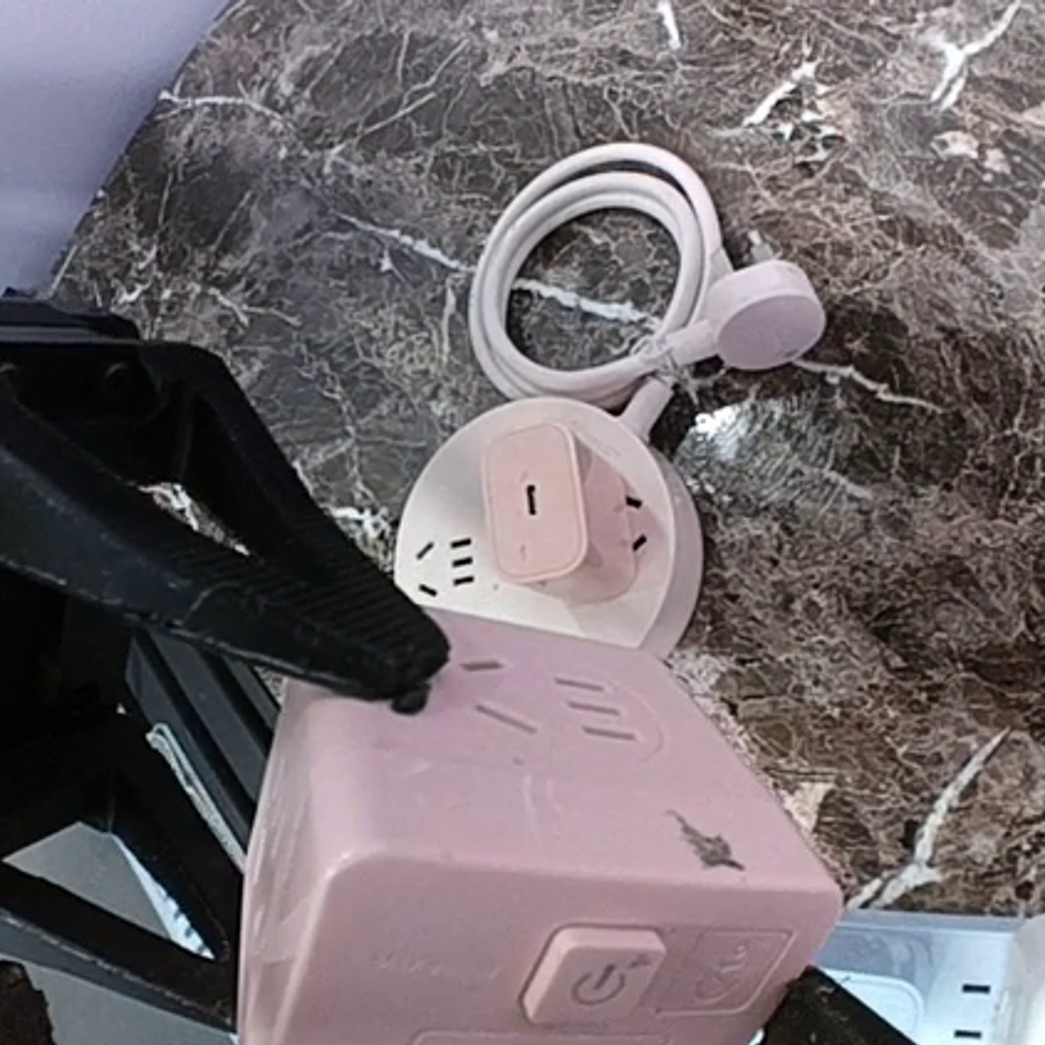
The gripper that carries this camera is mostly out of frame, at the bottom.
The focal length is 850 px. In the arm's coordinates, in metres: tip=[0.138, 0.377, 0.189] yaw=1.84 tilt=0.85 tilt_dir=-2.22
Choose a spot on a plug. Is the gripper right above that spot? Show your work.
Plug: at (553, 496)
Spot straight below the gripper: (409, 1027)
Gap right in the image: about -0.029 m (measured in the arm's xy plane; from this camera angle, the point appears right of the landing spot)
Gap up in the image: about 0.099 m
Image right, in the arm's axes = (cos(yaw), sin(yaw)) = (cos(1.84), sin(1.84)) = (-0.266, 0.964)
Image up, in the arm's axes = (-sin(yaw), cos(yaw)) = (-0.964, -0.266)
Move = gap right * image right + gap up * image up = -0.029 * (-0.266, 0.964) + 0.099 * (-0.964, -0.266) = (-0.088, -0.054) m
Target = tip + move = (0.138, 0.377) + (-0.088, -0.054) = (0.050, 0.323) m
Distance to move = sqrt((-0.088)^2 + (-0.054)^2) = 0.103 m
Lined up (within 0.02 m)? 0.103 >= 0.02, so no
